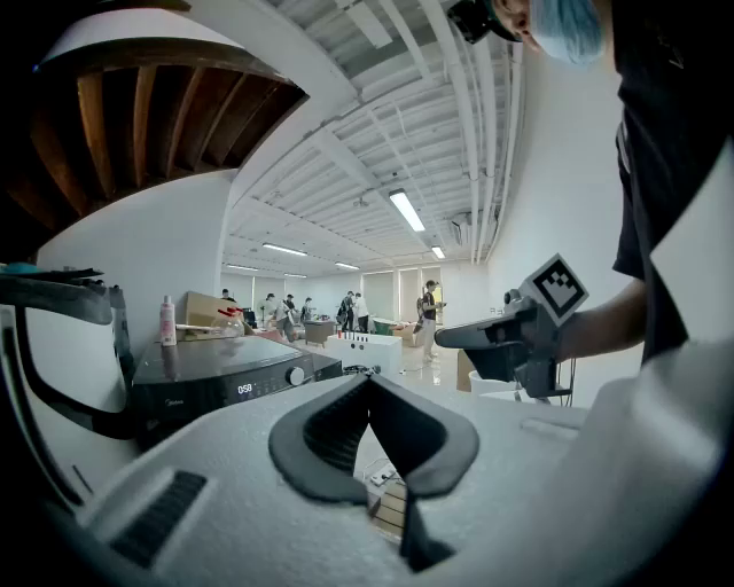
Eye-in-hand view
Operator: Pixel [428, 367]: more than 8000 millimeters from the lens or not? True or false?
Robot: False
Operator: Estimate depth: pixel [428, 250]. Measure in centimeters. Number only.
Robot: 440
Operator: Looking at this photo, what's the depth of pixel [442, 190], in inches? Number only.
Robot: 87
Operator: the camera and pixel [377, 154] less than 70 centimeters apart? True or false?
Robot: False
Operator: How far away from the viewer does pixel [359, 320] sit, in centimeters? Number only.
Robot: 533
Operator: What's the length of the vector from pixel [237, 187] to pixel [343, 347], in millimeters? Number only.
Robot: 3308
